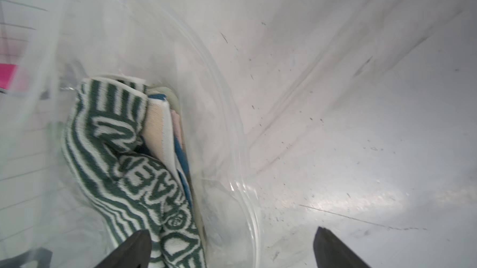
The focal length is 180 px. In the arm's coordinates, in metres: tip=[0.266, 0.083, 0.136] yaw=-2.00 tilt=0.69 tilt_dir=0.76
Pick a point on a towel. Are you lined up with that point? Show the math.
Towel: at (136, 171)
Spot straight below the gripper: (304, 167)
Error right in the image ≈ -0.176 m
Error up in the image ≈ -0.020 m
Image right, in the arm's axes = (cos(yaw), sin(yaw)) = (cos(-2.00), sin(-2.00)) = (-0.416, -0.909)
Image up, in the arm's axes = (-sin(yaw), cos(yaw)) = (0.909, -0.416)
Move = error right × image right + error up × image up = -0.176 × (-0.416, -0.909) + (-0.020) × (0.909, -0.416) = (0.055, 0.168) m
Goal = tip + move = (0.266, 0.083) + (0.055, 0.168) = (0.321, 0.251) m
Distance to move = √(0.055² + 0.168²) = 0.177 m
Lined up (within 0.02 m)? 0.177 ≥ 0.02, so no
